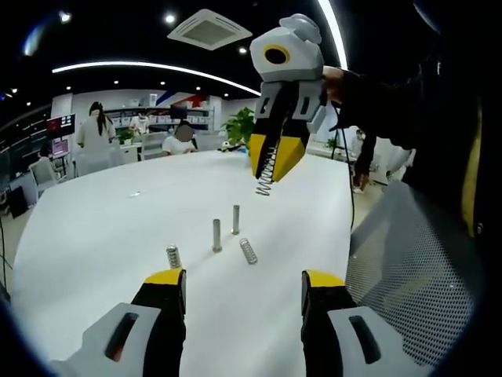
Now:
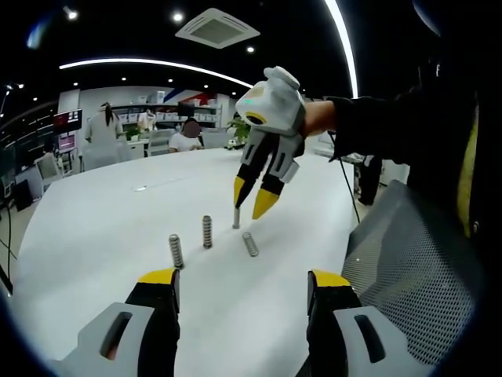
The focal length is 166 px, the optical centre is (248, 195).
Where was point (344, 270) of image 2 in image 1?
[347, 274]
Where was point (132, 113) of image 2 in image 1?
[124, 116]
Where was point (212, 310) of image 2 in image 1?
[217, 322]
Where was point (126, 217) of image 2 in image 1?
[121, 224]
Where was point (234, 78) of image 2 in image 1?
[227, 79]
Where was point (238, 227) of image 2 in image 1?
[238, 232]
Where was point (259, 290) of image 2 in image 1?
[263, 299]
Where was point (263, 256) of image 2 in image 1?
[261, 263]
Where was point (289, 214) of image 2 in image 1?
[288, 216]
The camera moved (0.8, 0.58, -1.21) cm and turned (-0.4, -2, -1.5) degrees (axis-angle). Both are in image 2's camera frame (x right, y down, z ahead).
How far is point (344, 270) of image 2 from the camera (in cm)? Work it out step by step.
In image 1: (347, 274)
Lens distortion: too large to triangulate
Depth ≈ 24.2 cm
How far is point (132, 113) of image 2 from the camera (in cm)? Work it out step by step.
In image 1: (124, 116)
Lens distortion: too large to triangulate
Depth ≈ 386.6 cm
